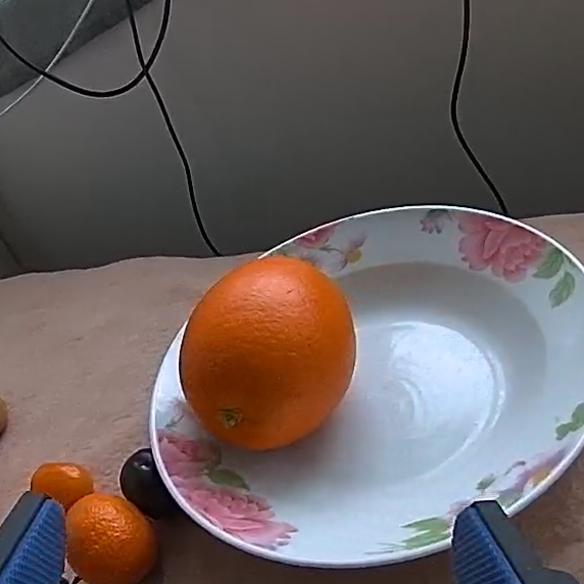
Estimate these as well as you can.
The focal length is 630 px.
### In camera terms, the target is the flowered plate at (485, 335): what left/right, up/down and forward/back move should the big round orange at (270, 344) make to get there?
Right: 8.9 cm, up: 0.3 cm, forward: 4.2 cm.

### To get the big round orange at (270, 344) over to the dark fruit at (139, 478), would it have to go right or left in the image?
Left.

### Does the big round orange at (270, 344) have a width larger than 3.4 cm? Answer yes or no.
Yes.

